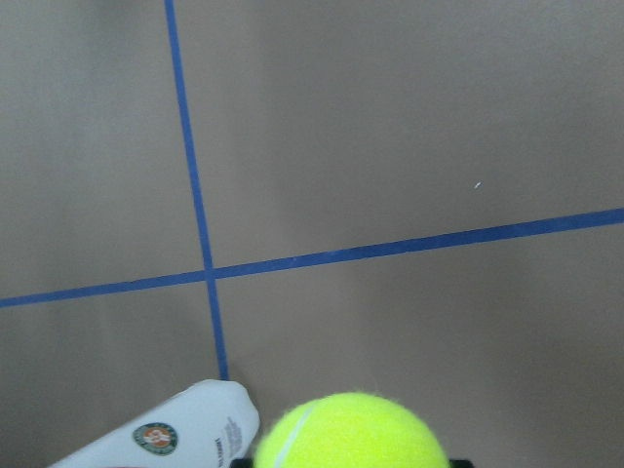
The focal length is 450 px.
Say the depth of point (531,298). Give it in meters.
around 0.319 m
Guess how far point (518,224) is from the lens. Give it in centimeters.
around 32.1 cm
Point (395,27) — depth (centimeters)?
around 35.6 cm
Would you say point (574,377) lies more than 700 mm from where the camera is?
no
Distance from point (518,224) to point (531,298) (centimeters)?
around 5.3 cm
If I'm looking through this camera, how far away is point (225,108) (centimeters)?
around 40.7 cm
